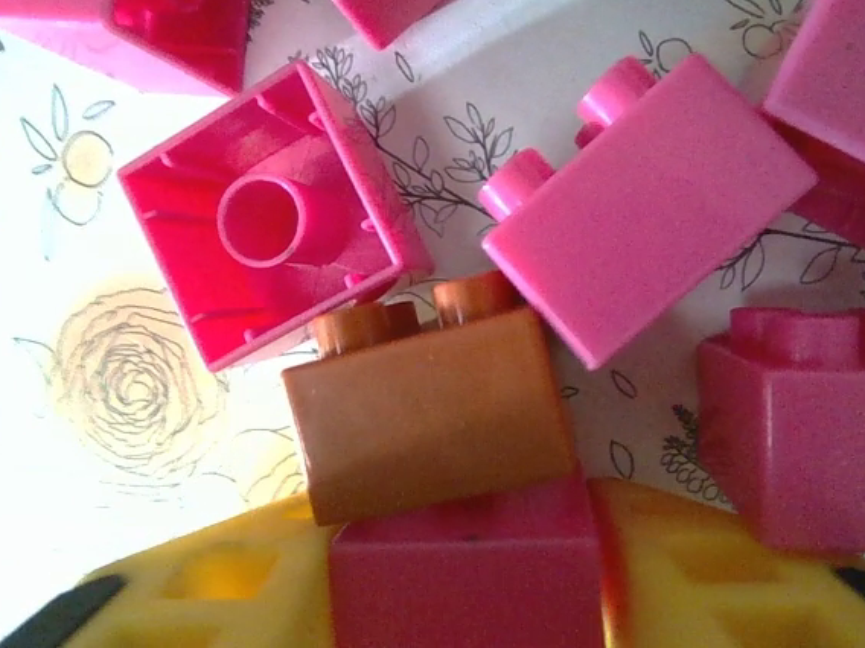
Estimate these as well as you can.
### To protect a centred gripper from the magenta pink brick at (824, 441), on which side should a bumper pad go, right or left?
right

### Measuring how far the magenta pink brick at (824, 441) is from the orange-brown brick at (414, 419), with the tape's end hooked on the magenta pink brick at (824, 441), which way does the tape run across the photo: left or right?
left

